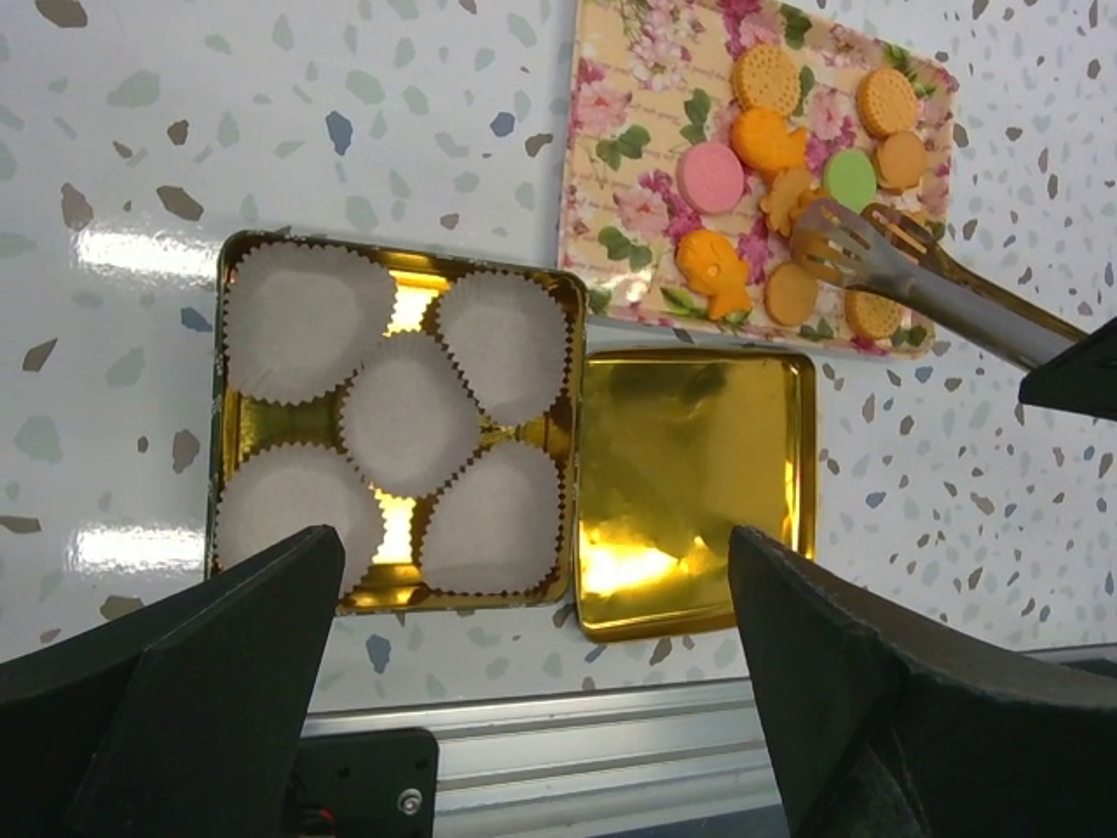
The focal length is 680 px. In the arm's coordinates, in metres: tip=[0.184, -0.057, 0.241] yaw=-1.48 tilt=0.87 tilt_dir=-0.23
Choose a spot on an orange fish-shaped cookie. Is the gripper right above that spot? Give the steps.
Orange fish-shaped cookie: pixel (707, 261)
Spot straight below the gripper: (401, 461)
Offset right in the picture ≈ 0.182 m
Offset up in the picture ≈ 0.115 m
Picture right, in the arm's axes = (cos(yaw), sin(yaw)) = (cos(-1.48), sin(-1.48)) = (0.091, -0.996)
Picture up, in the arm's axes = (-sin(yaw), cos(yaw)) = (0.996, 0.091)
Move = offset right * picture right + offset up * picture up = 0.182 * (0.091, -0.996) + 0.115 * (0.996, 0.091) = (0.131, -0.171) m
Target = tip + move = (0.184, -0.057) + (0.131, -0.171) = (0.315, -0.228) m
Distance to move = sqrt(0.131^2 + (-0.171)^2) = 0.215 m
Lined up (within 0.02 m)? 0.215 >= 0.02, so no
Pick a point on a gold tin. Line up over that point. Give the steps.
Gold tin: pixel (695, 444)
Spot straight below the gripper: (401, 461)
Offset right in the picture ≈ 0.187 m
Offset up in the picture ≈ 0.004 m
Picture right, in the arm's axes = (cos(yaw), sin(yaw)) = (cos(-1.48), sin(-1.48)) = (0.091, -0.996)
Picture up, in the arm's axes = (-sin(yaw), cos(yaw)) = (0.996, 0.091)
Move = offset right * picture right + offset up * picture up = 0.187 * (0.091, -0.996) + 0.004 * (0.996, 0.091) = (0.021, -0.186) m
Target = tip + move = (0.184, -0.057) + (0.021, -0.186) = (0.205, -0.243) m
Distance to move = sqrt(0.021^2 + (-0.186)^2) = 0.187 m
Lined up already (within 0.02 m)? 0.187 >= 0.02, so no
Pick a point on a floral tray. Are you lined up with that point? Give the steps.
Floral tray: pixel (653, 65)
Spot straight below the gripper: (401, 461)
Offset right in the picture ≈ 0.152 m
Offset up in the picture ≈ 0.234 m
Picture right, in the arm's axes = (cos(yaw), sin(yaw)) = (cos(-1.48), sin(-1.48)) = (0.091, -0.996)
Picture up, in the arm's axes = (-sin(yaw), cos(yaw)) = (0.996, 0.091)
Move = offset right * picture right + offset up * picture up = 0.152 * (0.091, -0.996) + 0.234 * (0.996, 0.091) = (0.247, -0.130) m
Target = tip + move = (0.184, -0.057) + (0.247, -0.130) = (0.431, -0.187) m
Distance to move = sqrt(0.247^2 + (-0.130)^2) = 0.279 m
Lined up (within 0.02 m)? 0.279 >= 0.02, so no
